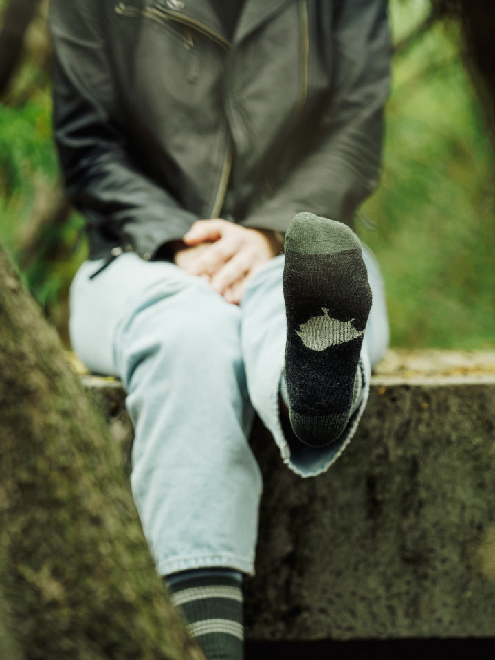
- nearer item, the dark green sock at pixel <322, 324> vs the jacket zipper at pixel <223, 181>: The dark green sock.
- the dark green sock at pixel <322, 324> max extent: 0.26 metres.
- sensor-to-light blue jeans at pixel <199, 396> distance: 1.37 metres.
- object width the dark green sock at pixel <322, 324>: 0.09 metres.
- straight-line distance the dark green sock at pixel <322, 324> to the jacket zipper at pixel <223, 181>: 0.59 metres.
- estimated width of the light blue jeans at pixel <199, 396>: 0.42 metres.
- lens-to-jeans hem at pixel <205, 563> distance: 1.29 metres.
